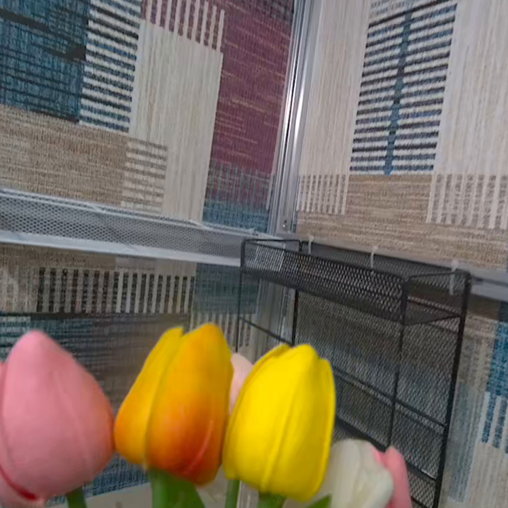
Q1. Listing them right to left as the camera sees them, which should I name first, the pink tulip at (37, 409) or the yellow tulip at (282, 426)?
A1. the yellow tulip

Q2. One statement says the pink tulip at (37, 409) is right of the image centre; another says it is left. Which should be accepted, the second or the first?
A2. the second

